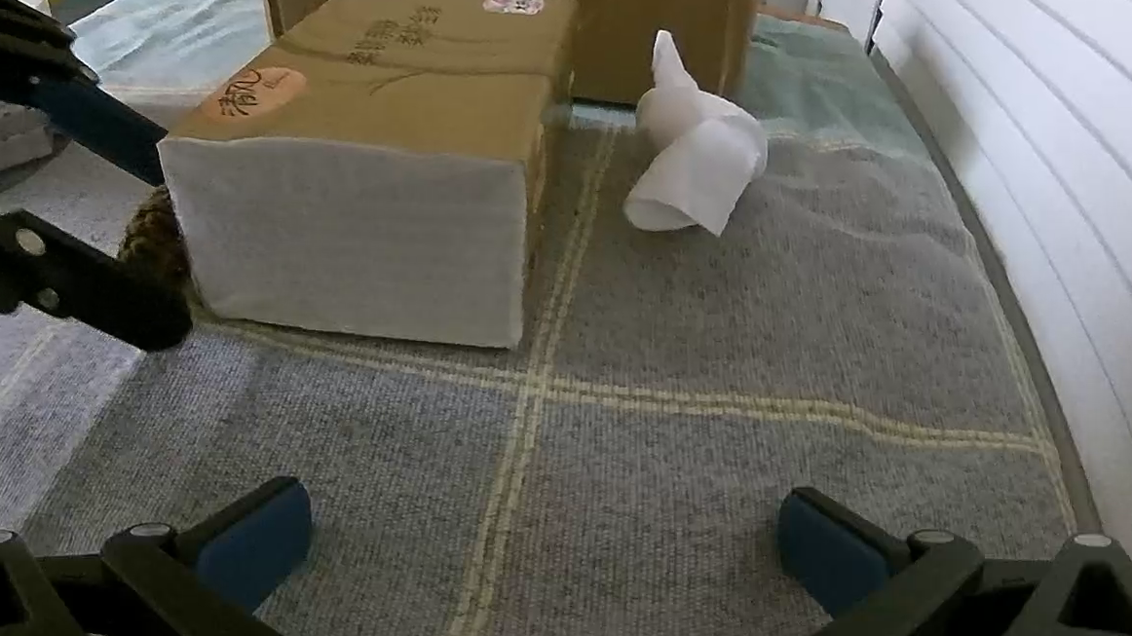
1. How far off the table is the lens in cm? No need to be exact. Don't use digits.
Fourteen centimetres
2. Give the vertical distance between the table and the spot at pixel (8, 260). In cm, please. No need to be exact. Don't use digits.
Six centimetres
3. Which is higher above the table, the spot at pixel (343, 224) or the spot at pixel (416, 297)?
The spot at pixel (343, 224)
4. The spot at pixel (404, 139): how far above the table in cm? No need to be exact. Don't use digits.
Six centimetres
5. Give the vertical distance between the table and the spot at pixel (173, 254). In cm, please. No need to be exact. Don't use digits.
Two centimetres
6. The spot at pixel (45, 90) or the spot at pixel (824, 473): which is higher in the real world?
The spot at pixel (45, 90)
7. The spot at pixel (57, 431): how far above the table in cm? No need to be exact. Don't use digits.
Zero centimetres
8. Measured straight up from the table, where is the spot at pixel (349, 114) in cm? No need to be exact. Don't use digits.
Six centimetres
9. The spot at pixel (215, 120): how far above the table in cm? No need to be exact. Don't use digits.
Six centimetres
